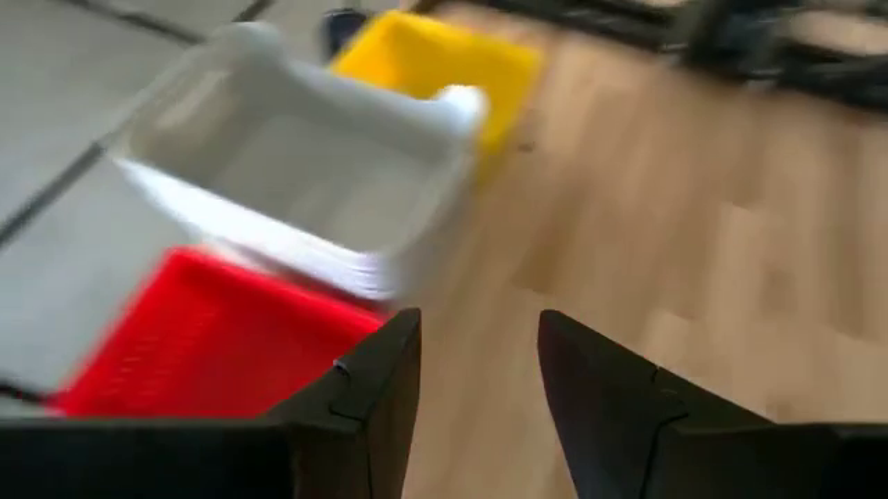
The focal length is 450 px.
In the wrist camera image, the vertical offset of the red basket at (208, 340) from the gripper's pointing line is 0.12 meters down.
Relative to the camera, the red basket at (208, 340) sits at a depth of 0.33 meters.
